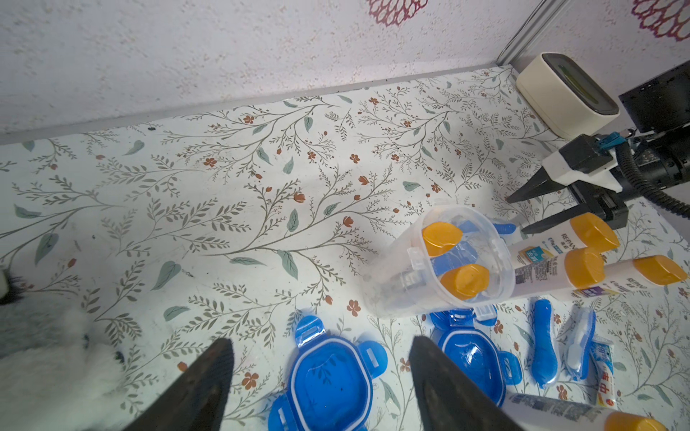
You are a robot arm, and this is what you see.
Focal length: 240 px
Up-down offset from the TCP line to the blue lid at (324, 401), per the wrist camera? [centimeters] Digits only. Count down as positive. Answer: +17.0
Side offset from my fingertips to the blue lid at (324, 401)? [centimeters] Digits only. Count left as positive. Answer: +0.3
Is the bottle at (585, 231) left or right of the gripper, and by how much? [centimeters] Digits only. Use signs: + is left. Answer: -29.2
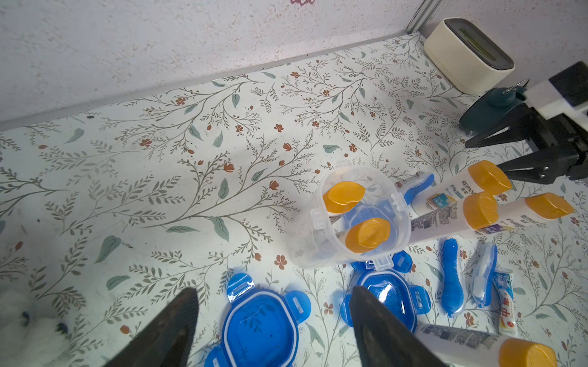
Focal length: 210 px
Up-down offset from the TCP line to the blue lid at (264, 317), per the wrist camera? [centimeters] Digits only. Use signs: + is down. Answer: +15.2
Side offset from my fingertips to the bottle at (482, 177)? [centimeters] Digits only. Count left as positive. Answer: -25.6
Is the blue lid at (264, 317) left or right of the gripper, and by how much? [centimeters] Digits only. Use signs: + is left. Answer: +1.8
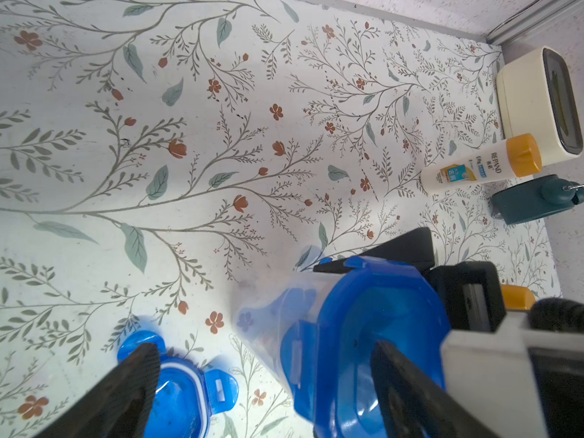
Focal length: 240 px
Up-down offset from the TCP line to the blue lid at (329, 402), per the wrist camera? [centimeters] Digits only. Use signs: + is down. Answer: +1.4
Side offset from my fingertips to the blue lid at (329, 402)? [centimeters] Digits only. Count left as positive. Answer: -2.2
